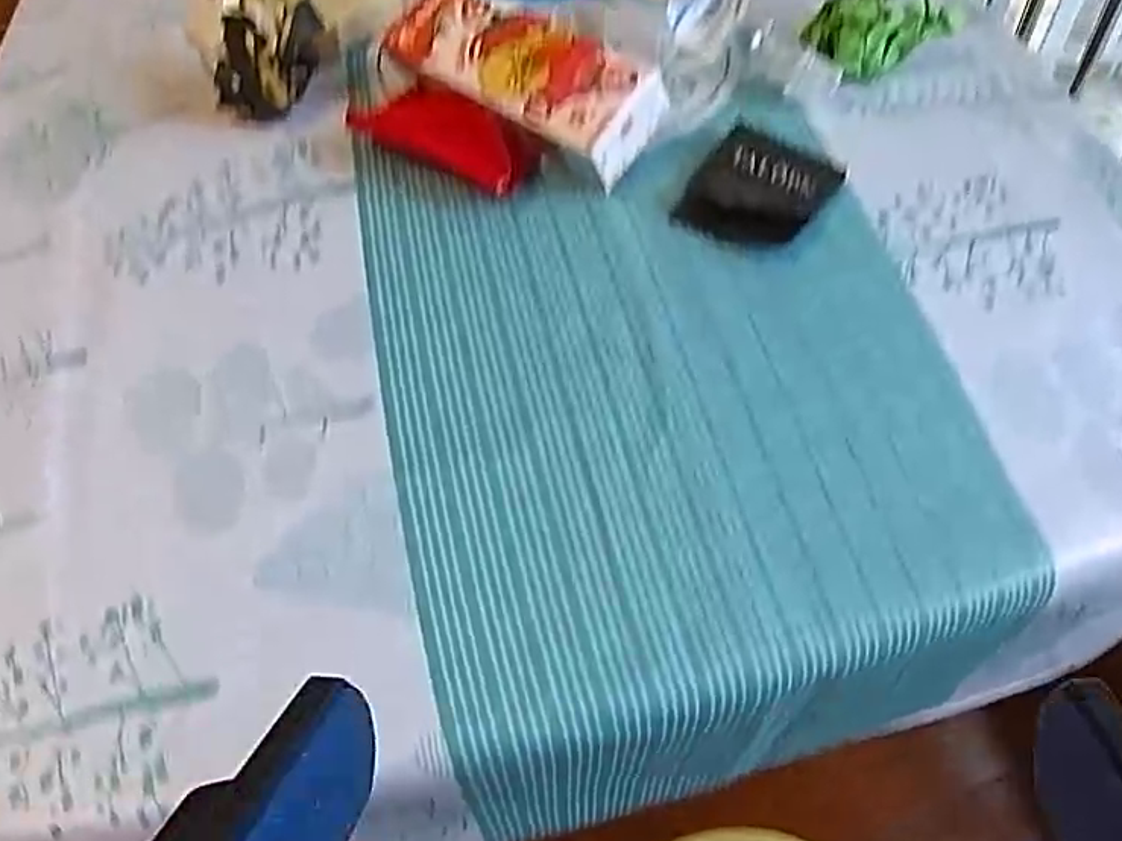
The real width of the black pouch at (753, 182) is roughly 6 centimeters.
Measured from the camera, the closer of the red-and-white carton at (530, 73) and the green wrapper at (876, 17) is the red-and-white carton.
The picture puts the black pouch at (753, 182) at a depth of 42 centimeters.
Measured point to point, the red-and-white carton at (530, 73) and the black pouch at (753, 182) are 11 centimeters apart.
